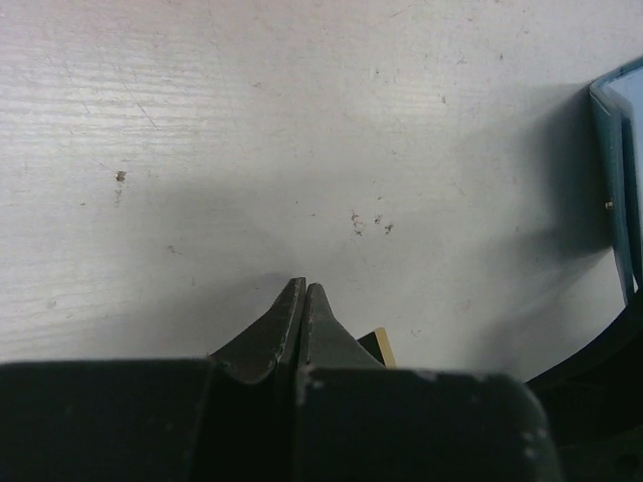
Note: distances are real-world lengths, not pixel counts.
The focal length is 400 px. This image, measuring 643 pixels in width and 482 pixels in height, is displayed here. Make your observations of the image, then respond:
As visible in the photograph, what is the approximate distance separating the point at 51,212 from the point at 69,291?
0.095 ft

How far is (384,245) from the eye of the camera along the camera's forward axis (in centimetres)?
18.6

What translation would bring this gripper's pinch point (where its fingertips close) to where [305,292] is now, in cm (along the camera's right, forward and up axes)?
(0.1, -1.8, 0.1)

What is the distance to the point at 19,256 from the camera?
5.29 inches

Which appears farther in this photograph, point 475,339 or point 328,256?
point 475,339

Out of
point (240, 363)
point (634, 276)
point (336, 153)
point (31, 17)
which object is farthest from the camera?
point (634, 276)

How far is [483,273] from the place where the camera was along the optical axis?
0.21 metres

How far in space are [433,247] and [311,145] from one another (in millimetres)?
80

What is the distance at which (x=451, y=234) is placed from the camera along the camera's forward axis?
0.20m

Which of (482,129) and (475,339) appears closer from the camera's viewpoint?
(482,129)

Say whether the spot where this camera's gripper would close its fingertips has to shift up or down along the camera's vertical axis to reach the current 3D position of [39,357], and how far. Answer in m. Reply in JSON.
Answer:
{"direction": "down", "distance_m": 0.024}

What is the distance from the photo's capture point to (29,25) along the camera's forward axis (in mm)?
125

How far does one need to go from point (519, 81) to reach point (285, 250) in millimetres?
147

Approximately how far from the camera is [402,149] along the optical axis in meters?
0.18

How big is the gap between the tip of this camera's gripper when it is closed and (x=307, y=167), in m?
0.05

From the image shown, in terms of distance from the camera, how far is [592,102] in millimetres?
211

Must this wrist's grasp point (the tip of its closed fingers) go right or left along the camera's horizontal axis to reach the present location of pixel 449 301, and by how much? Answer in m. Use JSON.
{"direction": "right", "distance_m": 0.073}

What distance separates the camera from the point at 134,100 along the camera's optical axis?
0.14m

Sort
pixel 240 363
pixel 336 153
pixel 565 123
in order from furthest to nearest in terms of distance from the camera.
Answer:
pixel 565 123 → pixel 336 153 → pixel 240 363

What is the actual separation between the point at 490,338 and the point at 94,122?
0.22 m

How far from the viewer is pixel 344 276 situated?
0.18 metres

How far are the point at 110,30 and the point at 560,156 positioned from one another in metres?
0.22

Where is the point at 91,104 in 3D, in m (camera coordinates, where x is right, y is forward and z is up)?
(-0.078, 0.135, 0.048)

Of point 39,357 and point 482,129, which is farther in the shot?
point 482,129

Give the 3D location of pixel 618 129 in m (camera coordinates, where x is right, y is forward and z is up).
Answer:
(0.126, 0.164, 0.049)

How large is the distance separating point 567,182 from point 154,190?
0.22 metres

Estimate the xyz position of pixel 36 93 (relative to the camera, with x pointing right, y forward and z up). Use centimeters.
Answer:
(-9.3, 12.8, 5.0)
